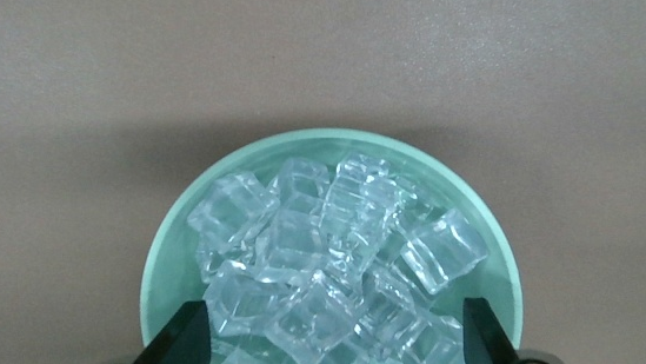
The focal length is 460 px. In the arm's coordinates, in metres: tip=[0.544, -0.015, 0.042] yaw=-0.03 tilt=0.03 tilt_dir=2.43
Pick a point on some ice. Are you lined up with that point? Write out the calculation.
Ice: at (335, 295)
Spot straight below the gripper: (338, 295)
Error right in the image ~ -0.001 m
Error up in the image ~ 0.000 m
Image right, in the arm's axes = (cos(yaw), sin(yaw)) = (cos(-0.03), sin(-0.03)) = (1.000, -0.030)
Image up, in the arm's axes = (-sin(yaw), cos(yaw)) = (0.030, 1.000)
Move = error right * image right + error up * image up = -0.001 * (1.000, -0.030) + 0.000 * (0.030, 1.000) = (-0.001, 0.000) m
Goal = tip + move = (0.544, -0.015) + (-0.001, 0.000) = (0.543, -0.015) m
Distance to move = sqrt((-0.001)**2 + 0.000**2) = 0.001 m
Lined up (within 0.02 m)? 0.001 < 0.02, so yes
